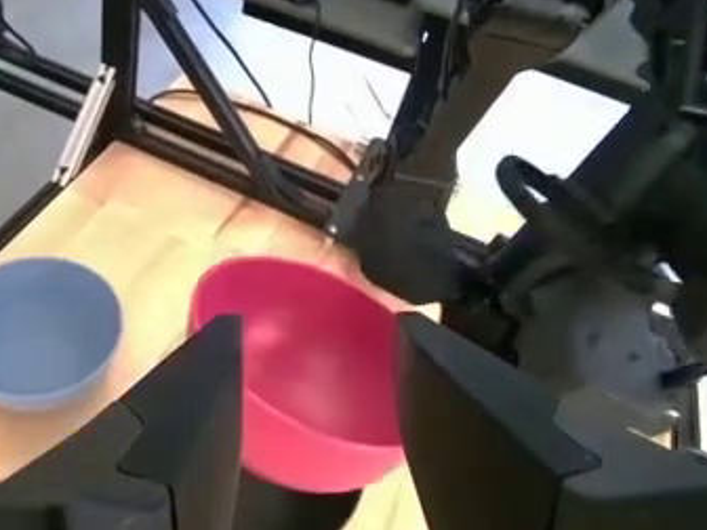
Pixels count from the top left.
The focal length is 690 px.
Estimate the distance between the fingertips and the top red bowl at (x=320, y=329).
I'd put it at 31.4 centimeters.

